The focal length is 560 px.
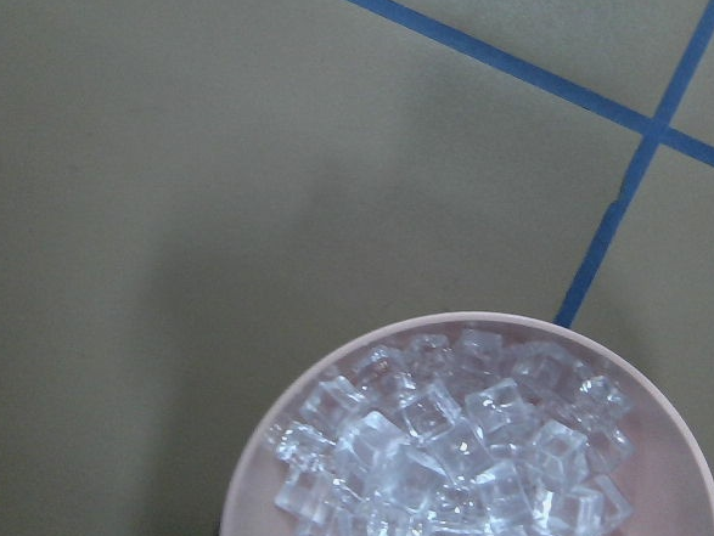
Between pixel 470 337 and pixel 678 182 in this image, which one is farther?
pixel 678 182

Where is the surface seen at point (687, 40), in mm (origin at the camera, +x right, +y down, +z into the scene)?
(184, -127, 311)

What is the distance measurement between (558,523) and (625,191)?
180mm

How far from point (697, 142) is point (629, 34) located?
7.1cm

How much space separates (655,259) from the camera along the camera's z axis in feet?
1.036

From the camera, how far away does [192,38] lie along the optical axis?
0.317m

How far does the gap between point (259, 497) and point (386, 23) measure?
25.7 centimetres

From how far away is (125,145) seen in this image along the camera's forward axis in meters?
0.320

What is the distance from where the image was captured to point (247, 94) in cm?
31.7

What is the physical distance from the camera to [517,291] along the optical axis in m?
0.318

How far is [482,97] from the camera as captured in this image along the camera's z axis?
315mm

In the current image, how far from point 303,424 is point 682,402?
0.217m

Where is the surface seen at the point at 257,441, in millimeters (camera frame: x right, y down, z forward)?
(-40, 70, 227)

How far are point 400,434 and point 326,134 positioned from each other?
16.7cm

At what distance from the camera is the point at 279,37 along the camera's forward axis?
12.44 inches

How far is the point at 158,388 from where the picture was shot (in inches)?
12.78

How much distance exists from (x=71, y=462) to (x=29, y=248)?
12.6cm

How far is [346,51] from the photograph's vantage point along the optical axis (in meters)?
0.315

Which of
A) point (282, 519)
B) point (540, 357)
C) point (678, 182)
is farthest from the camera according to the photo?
point (678, 182)

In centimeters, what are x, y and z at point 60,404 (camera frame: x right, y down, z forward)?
(-17.2, 7.9, 32.6)

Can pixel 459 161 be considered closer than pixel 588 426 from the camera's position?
No

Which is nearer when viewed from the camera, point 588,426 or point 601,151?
point 588,426

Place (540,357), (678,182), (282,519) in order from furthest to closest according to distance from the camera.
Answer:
(678,182) → (282,519) → (540,357)
